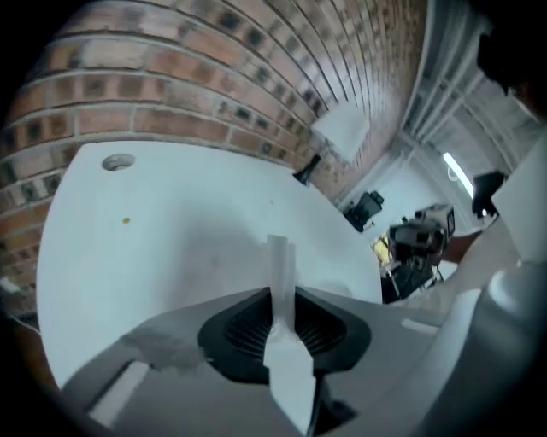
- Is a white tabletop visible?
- Yep
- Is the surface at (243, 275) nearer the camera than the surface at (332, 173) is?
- Yep
